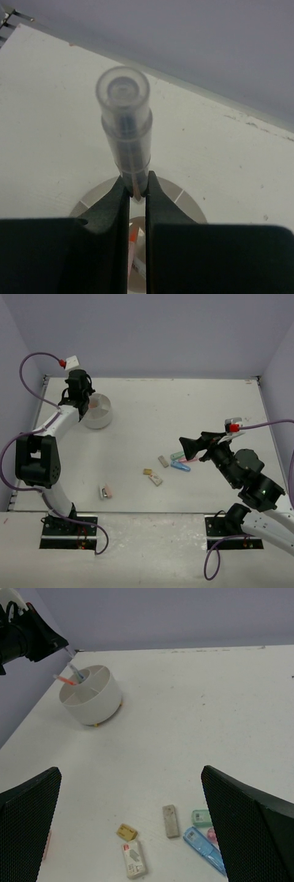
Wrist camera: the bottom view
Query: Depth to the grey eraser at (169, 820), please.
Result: roughly 412 millimetres
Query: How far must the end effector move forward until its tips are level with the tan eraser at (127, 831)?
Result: roughly 64 millimetres
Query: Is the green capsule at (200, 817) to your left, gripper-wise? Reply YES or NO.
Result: NO
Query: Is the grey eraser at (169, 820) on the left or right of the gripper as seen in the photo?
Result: right
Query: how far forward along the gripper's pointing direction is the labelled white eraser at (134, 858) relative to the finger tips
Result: roughly 18 millimetres
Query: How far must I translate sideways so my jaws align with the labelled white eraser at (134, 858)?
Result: 4 millimetres to the right
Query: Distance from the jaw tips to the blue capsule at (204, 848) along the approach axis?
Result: roughly 23 millimetres
